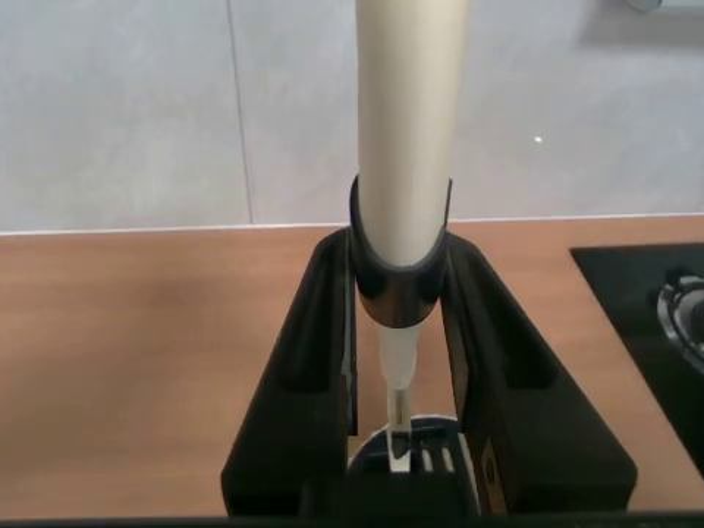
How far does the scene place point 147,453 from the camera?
47.0cm

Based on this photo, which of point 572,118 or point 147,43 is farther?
point 572,118

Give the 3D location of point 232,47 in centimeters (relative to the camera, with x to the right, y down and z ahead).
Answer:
(-13.5, -24.5, 53.9)

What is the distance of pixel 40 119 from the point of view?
58.5 cm

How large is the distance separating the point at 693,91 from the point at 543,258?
304 mm

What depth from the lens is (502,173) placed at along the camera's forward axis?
0.722 meters

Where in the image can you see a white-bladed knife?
[407,132]

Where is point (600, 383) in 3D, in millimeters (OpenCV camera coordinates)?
(313, 150, 582)

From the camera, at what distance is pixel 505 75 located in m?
0.598

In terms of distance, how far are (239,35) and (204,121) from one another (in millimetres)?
122

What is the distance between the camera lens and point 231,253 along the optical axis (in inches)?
25.60

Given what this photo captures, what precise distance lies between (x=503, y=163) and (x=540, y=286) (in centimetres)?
19.2

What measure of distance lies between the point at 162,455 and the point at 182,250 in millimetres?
274

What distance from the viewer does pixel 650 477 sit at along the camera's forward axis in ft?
1.668

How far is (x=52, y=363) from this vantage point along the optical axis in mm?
520

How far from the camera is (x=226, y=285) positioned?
613 mm

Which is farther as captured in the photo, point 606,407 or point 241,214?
point 241,214

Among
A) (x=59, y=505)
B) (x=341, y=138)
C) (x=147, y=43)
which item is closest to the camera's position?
(x=59, y=505)
